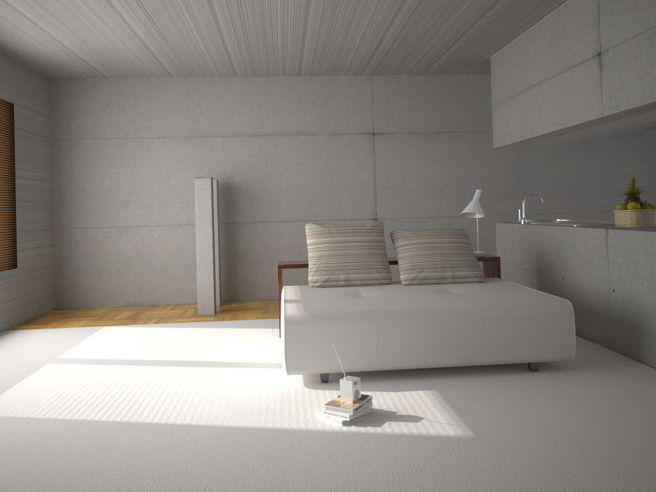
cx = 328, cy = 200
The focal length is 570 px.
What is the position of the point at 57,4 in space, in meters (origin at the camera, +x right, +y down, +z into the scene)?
(-2.41, -1.75, 5.05)

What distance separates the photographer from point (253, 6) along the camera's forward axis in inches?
206

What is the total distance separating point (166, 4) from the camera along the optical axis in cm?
513

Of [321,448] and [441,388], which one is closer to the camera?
[321,448]

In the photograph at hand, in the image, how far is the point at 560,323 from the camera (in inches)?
163

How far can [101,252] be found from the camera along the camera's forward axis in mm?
7764

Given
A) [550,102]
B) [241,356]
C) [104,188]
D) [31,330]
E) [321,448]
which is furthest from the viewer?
[104,188]

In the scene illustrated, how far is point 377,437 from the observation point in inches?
121

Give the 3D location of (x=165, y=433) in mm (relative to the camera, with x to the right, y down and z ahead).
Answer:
(-925, 1325, 3225)

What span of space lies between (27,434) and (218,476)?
53.2 inches

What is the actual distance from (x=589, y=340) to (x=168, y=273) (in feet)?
17.4

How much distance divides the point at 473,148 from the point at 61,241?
19.4 feet

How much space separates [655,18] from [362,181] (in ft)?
14.8

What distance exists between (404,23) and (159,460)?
4.63 meters

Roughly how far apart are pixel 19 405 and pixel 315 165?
4.99 metres

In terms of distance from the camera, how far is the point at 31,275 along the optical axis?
23.0ft

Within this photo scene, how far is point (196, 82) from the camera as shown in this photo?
25.9 ft

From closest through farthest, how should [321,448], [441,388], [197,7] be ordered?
[321,448]
[441,388]
[197,7]

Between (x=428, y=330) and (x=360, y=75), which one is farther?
(x=360, y=75)

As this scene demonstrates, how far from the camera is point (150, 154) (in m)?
7.84

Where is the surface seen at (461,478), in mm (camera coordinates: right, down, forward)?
(610, 1271, 2588)

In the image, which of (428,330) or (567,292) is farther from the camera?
(567,292)

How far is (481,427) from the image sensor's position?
318 cm
